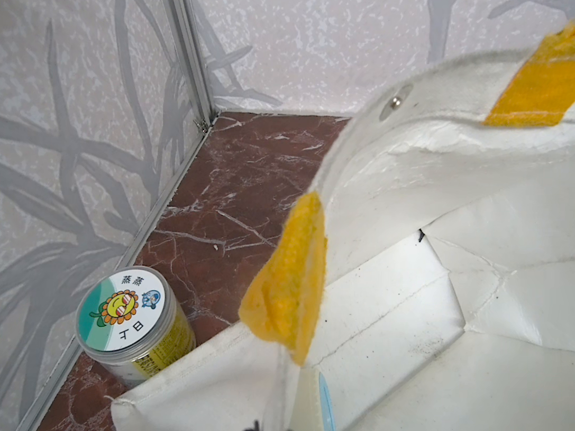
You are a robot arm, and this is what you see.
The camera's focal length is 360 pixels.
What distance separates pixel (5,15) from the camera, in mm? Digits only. 335
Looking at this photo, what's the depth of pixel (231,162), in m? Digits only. 0.554
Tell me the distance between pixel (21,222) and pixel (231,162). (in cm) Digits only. 28.6
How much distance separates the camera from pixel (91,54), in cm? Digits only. 43.6
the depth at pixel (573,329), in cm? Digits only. 27.2
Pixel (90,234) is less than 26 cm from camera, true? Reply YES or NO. NO
